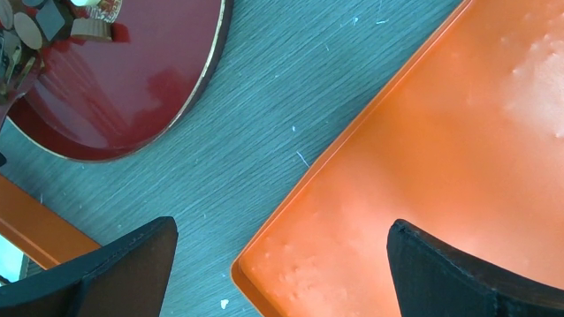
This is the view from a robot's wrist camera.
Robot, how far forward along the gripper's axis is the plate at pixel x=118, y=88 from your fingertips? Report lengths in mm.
To be level with the plate at pixel x=118, y=88, the gripper must still advance 204 mm.

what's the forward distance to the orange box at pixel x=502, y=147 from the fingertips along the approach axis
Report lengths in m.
To be level with the orange box at pixel x=502, y=147, the gripper must still advance 0.088 m.

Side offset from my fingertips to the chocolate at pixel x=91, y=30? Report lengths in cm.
The left/right gap between the gripper fingers and the chocolate at pixel x=91, y=30 measures 15.8 cm to the left.

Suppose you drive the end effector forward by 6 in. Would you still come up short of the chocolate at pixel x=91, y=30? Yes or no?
yes

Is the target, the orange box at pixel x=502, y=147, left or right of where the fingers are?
To grasp the orange box at pixel x=502, y=147, the jaws have to slide right.

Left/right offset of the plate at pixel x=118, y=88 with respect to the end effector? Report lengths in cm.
The left-right offset of the plate at pixel x=118, y=88 with respect to the end effector is 14.8 cm to the left.

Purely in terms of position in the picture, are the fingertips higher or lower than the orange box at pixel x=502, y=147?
The fingertips are lower in the picture.

